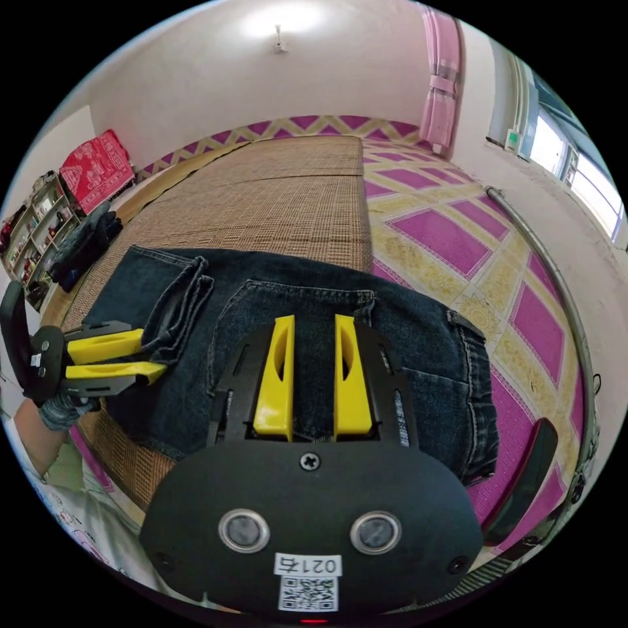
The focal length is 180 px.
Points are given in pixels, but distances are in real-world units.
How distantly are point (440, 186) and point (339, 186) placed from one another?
1.400ft

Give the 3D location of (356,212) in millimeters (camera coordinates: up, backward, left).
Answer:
(216, -337, -82)

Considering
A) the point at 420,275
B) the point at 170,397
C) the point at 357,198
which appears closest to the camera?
the point at 170,397

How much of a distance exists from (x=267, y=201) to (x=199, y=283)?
0.281 meters

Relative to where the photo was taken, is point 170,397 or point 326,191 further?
point 326,191

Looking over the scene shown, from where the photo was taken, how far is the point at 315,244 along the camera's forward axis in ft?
0.937

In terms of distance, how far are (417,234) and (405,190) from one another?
26.2cm

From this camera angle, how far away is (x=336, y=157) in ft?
2.042

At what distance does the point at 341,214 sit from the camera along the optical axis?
1.096ft

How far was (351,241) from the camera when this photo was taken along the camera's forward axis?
28.4 cm

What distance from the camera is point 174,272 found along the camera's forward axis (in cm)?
25.7

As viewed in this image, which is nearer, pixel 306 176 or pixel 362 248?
pixel 362 248

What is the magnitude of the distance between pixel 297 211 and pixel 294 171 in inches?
13.67

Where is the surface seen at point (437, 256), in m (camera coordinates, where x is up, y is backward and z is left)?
(0.112, -0.280, -0.218)

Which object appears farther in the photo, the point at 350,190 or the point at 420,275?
the point at 350,190

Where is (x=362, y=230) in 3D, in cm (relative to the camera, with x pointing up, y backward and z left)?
(15.6, -30.1, -8.2)

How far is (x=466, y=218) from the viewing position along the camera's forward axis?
0.371 metres

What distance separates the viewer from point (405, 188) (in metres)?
0.449

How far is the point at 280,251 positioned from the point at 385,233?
0.194 m

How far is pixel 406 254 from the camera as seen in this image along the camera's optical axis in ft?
0.916

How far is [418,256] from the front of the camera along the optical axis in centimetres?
27.7

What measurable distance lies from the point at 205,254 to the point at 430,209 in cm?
52.5

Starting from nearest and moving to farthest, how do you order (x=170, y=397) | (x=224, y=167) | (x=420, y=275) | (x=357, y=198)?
(x=170, y=397)
(x=420, y=275)
(x=357, y=198)
(x=224, y=167)
